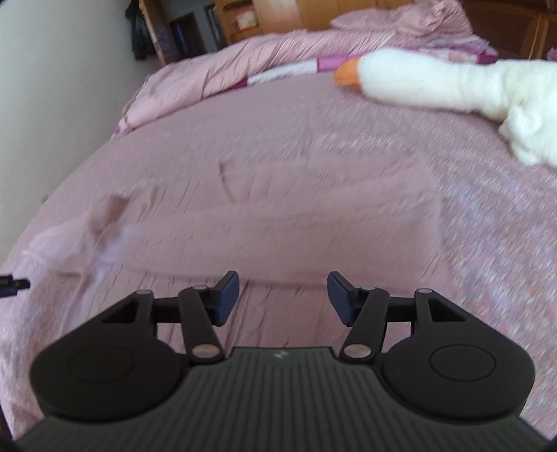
Q1. Is the surface at <187, 30> more distant from the camera than 300 in? Return a boolean.
A1. false

Q2. Compare the surface at <178, 258> with the white plush goose @ <453, 87>: which one is closer to the camera?
A2. the surface at <178, 258>

Q3. distance camera the surface at <364, 132>
A3. 15.4 in

Q4. Quick one: depth of the surface at <278, 36>?
A4. 34.7 in

Q5. Which object lies further away from the lens, the surface at <379, 56> or the surface at <102, 232>?
A5. the surface at <379, 56>

Q6. Give the 3D distance separating the surface at <364, 132> and the white plush goose @ <453, 87>.
A6. 8.0 in

Q7. The surface at <170, 42> is how far from the camera?
A7. 98.1 in

